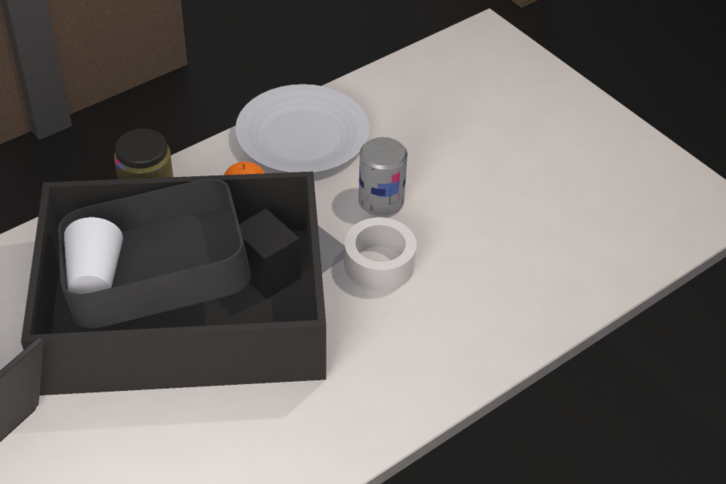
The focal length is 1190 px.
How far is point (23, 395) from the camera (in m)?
1.54
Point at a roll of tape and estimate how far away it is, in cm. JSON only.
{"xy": [380, 271], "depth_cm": 175.2}
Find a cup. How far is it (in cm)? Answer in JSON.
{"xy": [91, 254], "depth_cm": 161.3}
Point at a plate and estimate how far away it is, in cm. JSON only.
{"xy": [302, 128], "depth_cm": 202.9}
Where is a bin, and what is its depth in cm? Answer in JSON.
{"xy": [162, 248], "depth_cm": 171.6}
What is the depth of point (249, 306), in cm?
175.4
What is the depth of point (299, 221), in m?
1.85
